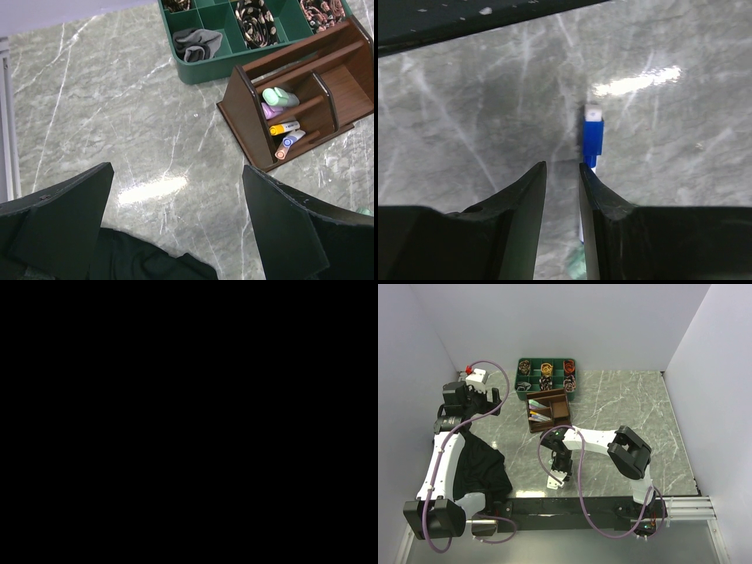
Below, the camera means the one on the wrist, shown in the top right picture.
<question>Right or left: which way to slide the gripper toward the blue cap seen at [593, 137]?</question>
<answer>Right</answer>
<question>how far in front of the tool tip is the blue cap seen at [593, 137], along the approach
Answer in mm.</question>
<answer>About 12 millimeters</answer>
